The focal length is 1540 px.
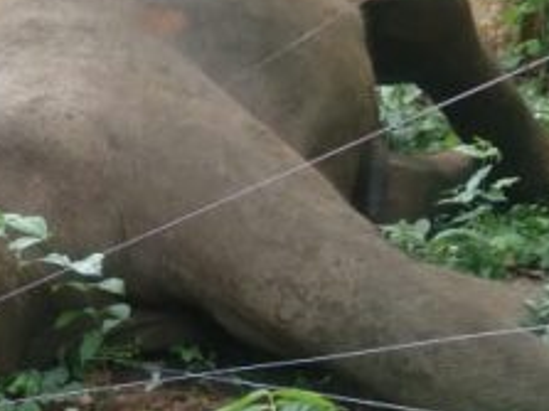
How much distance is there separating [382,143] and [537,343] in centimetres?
178

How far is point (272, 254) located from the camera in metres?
4.14

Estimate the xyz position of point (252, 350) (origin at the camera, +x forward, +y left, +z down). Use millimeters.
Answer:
(4335, 61, 406)

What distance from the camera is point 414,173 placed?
569 cm

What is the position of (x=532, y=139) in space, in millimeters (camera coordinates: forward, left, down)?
(5836, -921, -235)

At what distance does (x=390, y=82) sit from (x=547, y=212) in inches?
32.1

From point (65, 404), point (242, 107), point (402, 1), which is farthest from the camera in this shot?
point (402, 1)

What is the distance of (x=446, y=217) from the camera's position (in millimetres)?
5646

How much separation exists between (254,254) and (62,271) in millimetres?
513

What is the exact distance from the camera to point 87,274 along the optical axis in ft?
13.3

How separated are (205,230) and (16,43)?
893 millimetres

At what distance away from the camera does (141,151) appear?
4.29 m

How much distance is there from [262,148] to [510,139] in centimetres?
165

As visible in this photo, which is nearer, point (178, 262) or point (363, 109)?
point (178, 262)

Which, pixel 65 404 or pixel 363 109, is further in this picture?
pixel 363 109

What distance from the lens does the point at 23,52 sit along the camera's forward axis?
178 inches

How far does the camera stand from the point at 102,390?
11.9ft

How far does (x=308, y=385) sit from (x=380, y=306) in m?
0.31

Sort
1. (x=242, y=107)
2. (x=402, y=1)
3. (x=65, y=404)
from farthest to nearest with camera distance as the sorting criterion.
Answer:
1. (x=402, y=1)
2. (x=242, y=107)
3. (x=65, y=404)

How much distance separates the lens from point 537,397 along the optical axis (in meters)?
3.86

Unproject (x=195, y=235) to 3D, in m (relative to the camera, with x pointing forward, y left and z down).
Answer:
(4.19, 0.21, 0.08)

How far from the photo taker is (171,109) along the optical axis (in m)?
4.41

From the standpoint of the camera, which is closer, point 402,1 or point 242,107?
point 242,107
